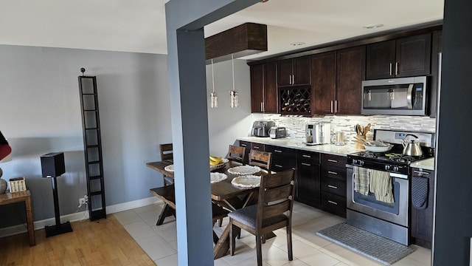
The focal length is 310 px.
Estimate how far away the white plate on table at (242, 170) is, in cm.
358.4
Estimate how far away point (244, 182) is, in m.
3.092
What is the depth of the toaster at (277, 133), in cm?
545.7
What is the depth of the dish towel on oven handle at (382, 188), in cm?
339.6
